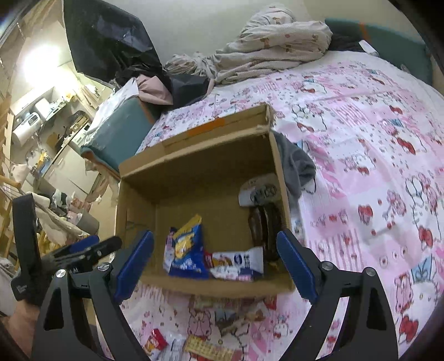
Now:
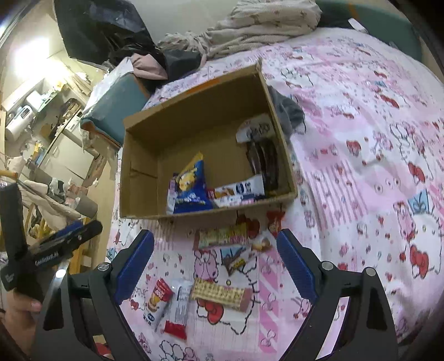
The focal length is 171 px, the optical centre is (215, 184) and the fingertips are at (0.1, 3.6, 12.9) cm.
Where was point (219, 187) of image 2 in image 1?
[217, 253]
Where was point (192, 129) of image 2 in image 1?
[192, 182]
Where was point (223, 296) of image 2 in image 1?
[214, 353]
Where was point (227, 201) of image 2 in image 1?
[224, 273]
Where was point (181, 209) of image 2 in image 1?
[177, 273]
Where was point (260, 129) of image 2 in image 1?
[266, 191]
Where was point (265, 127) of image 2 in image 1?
[272, 190]
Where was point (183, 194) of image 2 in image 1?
[178, 260]
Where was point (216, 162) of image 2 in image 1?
[215, 223]
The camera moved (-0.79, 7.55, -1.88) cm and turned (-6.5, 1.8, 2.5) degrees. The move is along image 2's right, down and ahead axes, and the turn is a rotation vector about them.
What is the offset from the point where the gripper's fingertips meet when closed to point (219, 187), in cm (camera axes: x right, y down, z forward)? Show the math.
In image 1: (217, 253)
Lens distortion: too large to triangulate
Depth ≈ 29.6 cm
Right of the camera = (x - centre x) · depth / focal length = (219 - 215) · 29.6 / 171 = 0.7 cm
Down from the camera = (y - centre y) · depth / focal length = (187 - 184) · 29.6 / 171 = 0.5 cm
From the fingertips = (right, down, depth) - fingertips = (0.7, 0.5, 29.6) - (0.1, 3.6, 12.9) = (0.6, -3.1, 16.7) cm
Between the fingers? no
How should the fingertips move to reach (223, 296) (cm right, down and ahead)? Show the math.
In image 1: (214, 353)
Lens distortion: too large to triangulate
Depth ≈ 20.8 cm
Right of the camera ≈ 1.3 cm
Down from the camera ≈ 16.0 cm
From the fingertips = (right, down, depth) - fingertips = (1.3, 16.0, 20.8) - (0.1, 3.6, 12.9) = (1.2, 12.4, 7.9) cm
Between the fingers? no
